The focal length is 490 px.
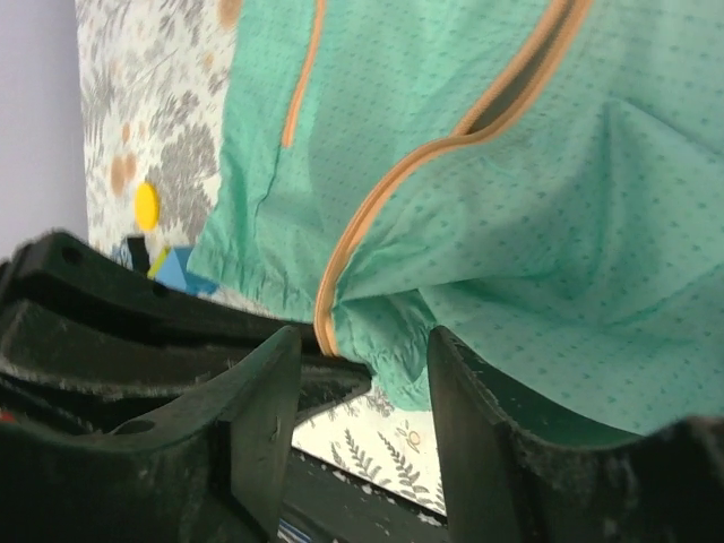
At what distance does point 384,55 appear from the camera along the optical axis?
0.870 ft

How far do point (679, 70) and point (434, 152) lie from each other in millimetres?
88

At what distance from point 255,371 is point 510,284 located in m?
0.12

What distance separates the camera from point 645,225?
17.0cm

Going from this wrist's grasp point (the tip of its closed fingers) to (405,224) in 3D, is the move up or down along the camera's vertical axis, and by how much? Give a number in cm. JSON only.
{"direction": "up", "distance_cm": 3.7}

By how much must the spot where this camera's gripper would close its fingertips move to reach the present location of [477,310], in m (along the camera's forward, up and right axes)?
(0.031, 0.006, 0.042)

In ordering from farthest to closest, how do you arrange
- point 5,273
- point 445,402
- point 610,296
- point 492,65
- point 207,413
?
point 492,65 → point 610,296 → point 5,273 → point 445,402 → point 207,413

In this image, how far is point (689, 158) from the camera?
0.525ft

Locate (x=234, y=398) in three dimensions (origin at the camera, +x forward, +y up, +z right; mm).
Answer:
(89, -23, -23)

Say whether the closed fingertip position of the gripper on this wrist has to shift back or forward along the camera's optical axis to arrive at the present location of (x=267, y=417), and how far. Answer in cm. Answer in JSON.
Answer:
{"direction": "back", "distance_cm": 4.6}

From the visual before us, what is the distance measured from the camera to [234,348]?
0.590 feet

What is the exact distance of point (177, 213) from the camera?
1.529 ft

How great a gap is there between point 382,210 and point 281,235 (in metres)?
0.15

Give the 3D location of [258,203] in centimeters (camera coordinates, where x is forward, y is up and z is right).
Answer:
(34.1, 4.7, -7.2)

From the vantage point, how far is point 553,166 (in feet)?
0.59

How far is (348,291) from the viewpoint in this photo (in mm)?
179

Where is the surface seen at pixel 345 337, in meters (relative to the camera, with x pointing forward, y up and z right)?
(0.183, -0.025, -0.006)

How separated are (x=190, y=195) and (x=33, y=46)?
0.47 meters

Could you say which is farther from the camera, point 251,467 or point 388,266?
point 388,266

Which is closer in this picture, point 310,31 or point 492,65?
point 492,65

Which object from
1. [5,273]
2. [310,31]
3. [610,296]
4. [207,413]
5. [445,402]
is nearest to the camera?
[207,413]

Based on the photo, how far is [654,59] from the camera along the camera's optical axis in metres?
0.17

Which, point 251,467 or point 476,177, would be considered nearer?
point 251,467

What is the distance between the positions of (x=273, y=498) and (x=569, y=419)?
0.07 meters

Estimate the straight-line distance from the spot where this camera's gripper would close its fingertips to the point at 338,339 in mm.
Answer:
35

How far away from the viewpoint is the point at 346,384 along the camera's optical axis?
187 millimetres

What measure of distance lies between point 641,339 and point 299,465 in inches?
10.15
